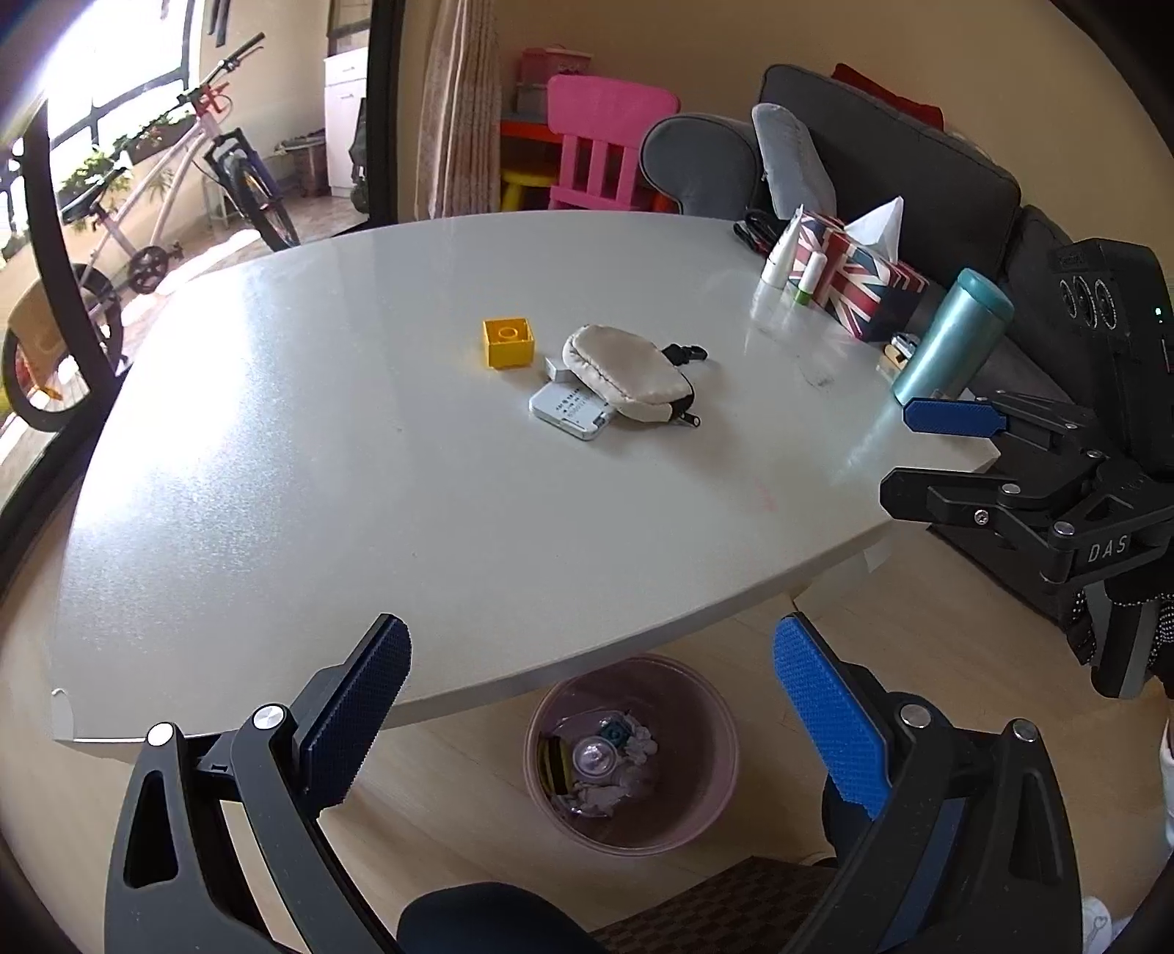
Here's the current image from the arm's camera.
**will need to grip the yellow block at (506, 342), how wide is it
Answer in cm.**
3.4 cm.

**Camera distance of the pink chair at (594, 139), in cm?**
93.8 cm.

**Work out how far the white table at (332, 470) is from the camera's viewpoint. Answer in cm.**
23.1 cm.

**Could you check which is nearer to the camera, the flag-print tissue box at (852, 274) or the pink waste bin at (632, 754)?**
The flag-print tissue box.

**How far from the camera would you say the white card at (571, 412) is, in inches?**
10.8 in.

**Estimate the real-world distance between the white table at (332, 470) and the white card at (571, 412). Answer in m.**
0.150 m.

